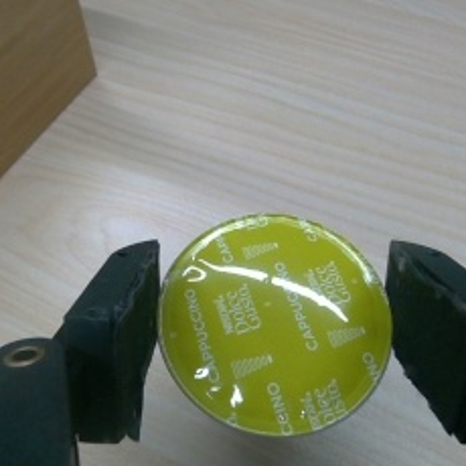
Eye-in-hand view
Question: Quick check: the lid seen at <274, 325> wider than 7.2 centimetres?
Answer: Nope.

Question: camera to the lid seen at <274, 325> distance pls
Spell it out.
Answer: Eight centimetres.

